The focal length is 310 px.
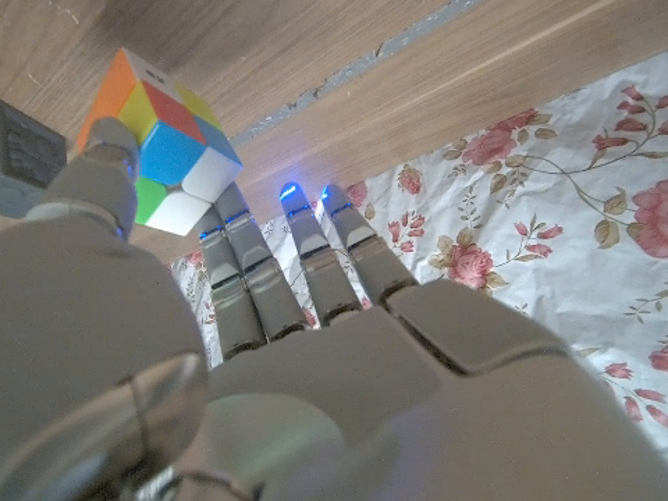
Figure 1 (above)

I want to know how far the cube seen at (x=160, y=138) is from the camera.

4.4 inches

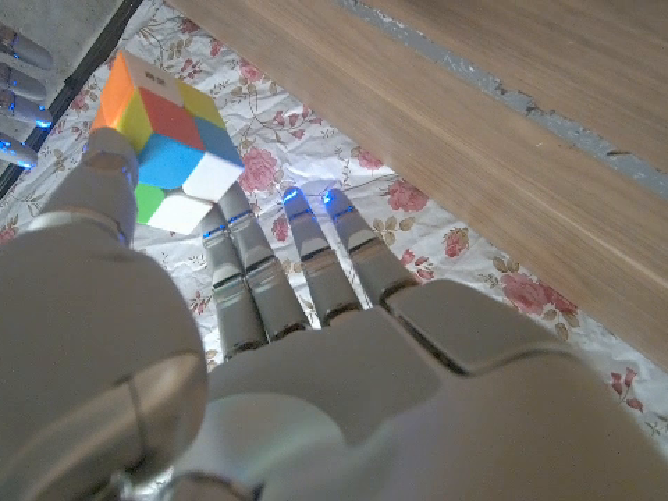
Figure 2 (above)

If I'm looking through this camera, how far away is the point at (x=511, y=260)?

19.4 inches

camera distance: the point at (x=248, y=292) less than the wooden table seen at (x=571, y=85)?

yes

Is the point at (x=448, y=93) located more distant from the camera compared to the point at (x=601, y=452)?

yes

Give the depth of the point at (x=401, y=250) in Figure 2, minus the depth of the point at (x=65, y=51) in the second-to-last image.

13.1 inches

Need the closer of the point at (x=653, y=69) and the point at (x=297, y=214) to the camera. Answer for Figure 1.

the point at (x=297, y=214)

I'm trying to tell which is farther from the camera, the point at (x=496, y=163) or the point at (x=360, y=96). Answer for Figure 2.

the point at (x=360, y=96)

